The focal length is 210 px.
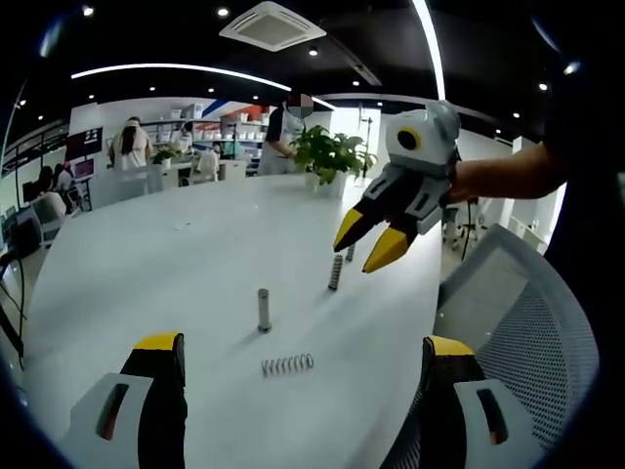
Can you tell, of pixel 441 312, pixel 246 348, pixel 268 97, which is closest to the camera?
pixel 246 348

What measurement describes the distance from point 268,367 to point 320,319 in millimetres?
98

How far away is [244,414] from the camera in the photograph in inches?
5.03

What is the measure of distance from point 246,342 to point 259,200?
2.103ft

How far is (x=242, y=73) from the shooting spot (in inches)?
128.07

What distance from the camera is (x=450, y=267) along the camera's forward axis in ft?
6.83

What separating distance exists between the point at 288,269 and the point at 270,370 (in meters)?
0.20

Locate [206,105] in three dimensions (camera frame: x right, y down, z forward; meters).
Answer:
(-2.497, -3.371, 3.777)

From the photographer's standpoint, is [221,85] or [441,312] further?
[221,85]

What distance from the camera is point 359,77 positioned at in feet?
11.56

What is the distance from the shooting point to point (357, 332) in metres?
0.24

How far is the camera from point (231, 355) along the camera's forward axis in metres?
0.19

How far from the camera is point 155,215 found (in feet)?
1.81

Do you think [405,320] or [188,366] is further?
[405,320]

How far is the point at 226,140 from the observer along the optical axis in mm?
3754

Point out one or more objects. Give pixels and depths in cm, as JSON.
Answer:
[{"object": "spring-clad pin", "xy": [334, 273], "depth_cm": 29.9}]

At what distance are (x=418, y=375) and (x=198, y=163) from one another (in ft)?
9.81

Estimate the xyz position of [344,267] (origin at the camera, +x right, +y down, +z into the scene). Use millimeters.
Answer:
(66, 46, 380)
